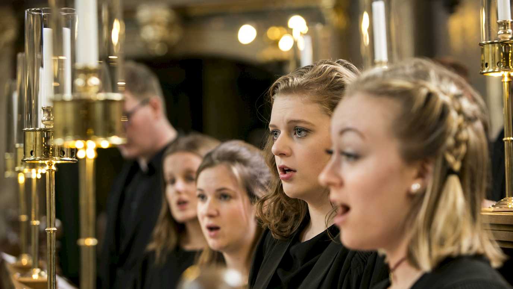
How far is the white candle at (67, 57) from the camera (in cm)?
352.0
